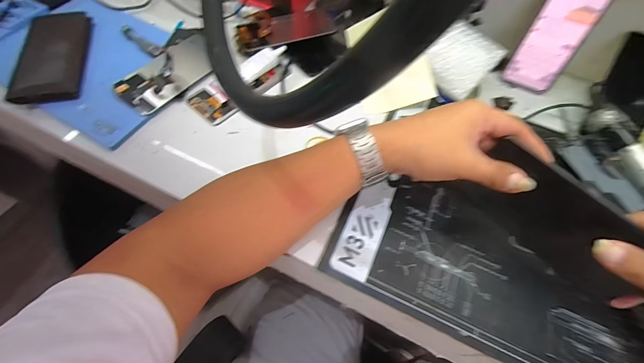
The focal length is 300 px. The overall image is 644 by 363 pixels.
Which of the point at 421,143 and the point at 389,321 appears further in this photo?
the point at 389,321

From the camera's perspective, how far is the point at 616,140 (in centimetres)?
41.2

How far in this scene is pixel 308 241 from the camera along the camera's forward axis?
13.91 inches

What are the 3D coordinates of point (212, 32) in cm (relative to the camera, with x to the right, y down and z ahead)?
(-7.9, -10.8, 21.4)

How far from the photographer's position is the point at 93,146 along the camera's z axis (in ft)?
1.289

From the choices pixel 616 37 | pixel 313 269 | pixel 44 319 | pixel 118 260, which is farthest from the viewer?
pixel 616 37

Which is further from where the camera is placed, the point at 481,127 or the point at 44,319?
the point at 481,127

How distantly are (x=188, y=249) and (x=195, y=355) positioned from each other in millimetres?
246

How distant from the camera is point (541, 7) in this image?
1.508 feet

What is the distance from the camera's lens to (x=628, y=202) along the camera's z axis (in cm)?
38.2

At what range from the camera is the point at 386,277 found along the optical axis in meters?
0.334

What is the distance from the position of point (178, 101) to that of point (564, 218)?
0.533 meters

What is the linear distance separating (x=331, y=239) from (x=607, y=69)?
0.495 meters

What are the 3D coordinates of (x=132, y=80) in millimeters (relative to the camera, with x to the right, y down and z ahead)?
(-285, -152, 444)

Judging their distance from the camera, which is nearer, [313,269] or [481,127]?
[481,127]

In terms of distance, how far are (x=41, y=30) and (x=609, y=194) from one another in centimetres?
84.5

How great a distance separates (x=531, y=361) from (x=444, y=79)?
35.8 centimetres

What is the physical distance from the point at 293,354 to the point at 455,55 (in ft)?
1.705

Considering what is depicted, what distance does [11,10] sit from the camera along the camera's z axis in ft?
1.747

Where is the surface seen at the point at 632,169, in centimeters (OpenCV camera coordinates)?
(40.5, -1.5, 40.0)

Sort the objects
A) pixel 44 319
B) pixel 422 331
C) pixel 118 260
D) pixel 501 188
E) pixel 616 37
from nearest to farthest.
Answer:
1. pixel 44 319
2. pixel 118 260
3. pixel 501 188
4. pixel 422 331
5. pixel 616 37

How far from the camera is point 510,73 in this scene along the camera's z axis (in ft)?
1.629

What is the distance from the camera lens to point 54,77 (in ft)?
1.468
